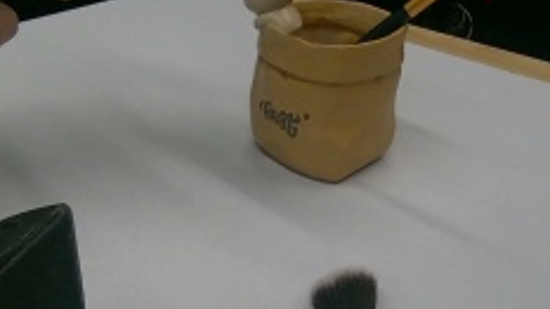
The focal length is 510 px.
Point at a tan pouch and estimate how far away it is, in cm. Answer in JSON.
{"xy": [324, 79], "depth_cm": 24.5}
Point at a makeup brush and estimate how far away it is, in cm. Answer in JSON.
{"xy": [345, 291], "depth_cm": 19.8}
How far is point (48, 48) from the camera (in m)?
0.440
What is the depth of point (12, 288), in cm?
6.9
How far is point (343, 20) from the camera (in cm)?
29.3
